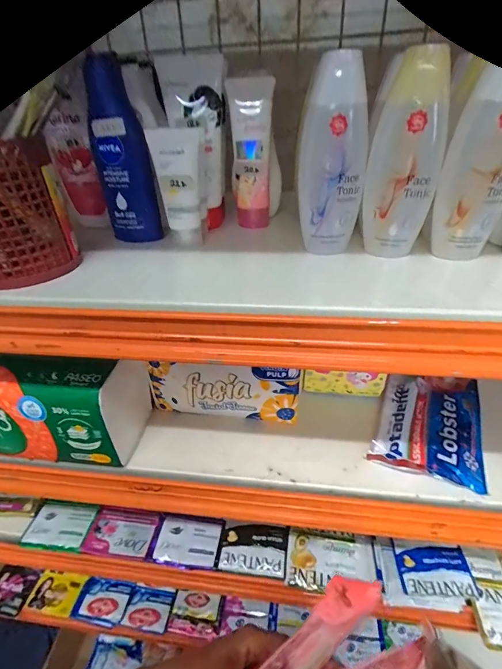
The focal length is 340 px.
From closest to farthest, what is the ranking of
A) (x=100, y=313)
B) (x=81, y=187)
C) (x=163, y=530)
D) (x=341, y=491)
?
(x=100, y=313), (x=341, y=491), (x=81, y=187), (x=163, y=530)

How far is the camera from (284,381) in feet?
1.152

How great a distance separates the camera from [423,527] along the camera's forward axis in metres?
0.316

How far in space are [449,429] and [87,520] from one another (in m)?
0.511

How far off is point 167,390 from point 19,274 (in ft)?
0.621

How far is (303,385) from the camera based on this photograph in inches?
16.67

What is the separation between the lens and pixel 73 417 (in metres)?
0.308

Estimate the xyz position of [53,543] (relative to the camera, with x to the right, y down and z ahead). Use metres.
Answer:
(-0.285, 0.302, 0.490)

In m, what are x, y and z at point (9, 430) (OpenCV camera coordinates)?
(-0.237, 0.095, 0.333)

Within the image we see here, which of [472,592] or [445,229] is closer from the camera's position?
[445,229]

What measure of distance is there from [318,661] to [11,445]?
1.103 feet

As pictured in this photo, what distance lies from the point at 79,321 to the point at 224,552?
0.383 m

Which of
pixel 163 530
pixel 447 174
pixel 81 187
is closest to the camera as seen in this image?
pixel 447 174

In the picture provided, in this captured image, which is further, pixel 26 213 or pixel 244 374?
pixel 244 374

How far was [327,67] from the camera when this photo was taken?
0.227 metres

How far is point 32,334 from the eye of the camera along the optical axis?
249 mm

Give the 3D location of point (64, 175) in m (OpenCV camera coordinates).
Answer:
(-0.189, -0.160, 0.343)

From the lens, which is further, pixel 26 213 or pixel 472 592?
pixel 472 592

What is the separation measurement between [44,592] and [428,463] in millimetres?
817

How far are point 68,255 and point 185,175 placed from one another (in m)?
0.118

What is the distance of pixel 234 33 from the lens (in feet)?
1.806

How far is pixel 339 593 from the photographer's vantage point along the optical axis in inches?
9.08

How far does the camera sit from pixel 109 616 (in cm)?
65.6
